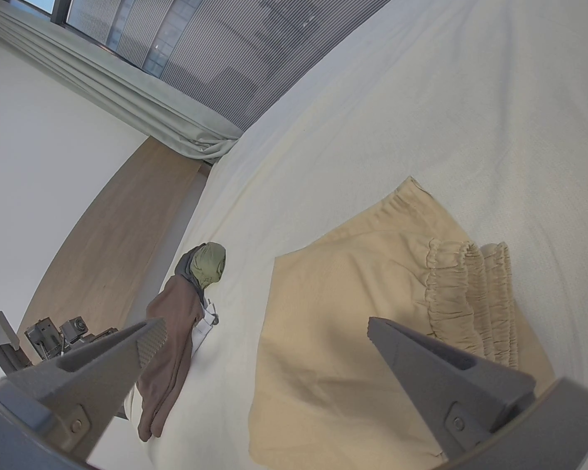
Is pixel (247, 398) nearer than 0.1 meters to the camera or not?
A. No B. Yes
A
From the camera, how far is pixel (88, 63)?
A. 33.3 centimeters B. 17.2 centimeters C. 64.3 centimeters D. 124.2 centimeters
C
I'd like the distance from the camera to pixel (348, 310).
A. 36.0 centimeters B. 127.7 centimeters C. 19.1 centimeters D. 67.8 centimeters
C
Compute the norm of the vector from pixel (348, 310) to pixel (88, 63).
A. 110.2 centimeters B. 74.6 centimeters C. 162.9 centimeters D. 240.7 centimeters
C
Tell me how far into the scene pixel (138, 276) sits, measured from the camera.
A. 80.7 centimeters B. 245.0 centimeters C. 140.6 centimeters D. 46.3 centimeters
A
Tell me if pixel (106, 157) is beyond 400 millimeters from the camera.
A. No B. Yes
B
